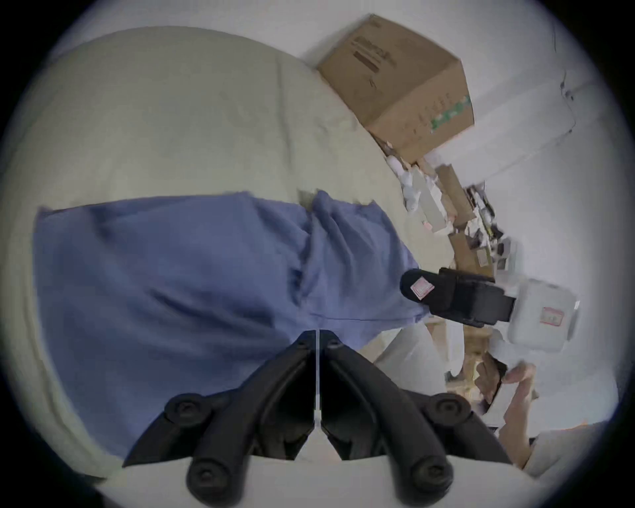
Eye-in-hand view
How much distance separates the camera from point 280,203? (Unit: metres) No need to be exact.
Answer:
0.19 metres
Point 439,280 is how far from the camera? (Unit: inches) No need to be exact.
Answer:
7 inches
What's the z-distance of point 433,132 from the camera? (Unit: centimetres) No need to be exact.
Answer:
68 centimetres
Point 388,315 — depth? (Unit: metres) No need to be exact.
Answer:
0.22 metres
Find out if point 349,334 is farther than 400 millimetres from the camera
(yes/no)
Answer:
No
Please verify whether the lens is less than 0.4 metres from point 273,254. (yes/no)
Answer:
Yes
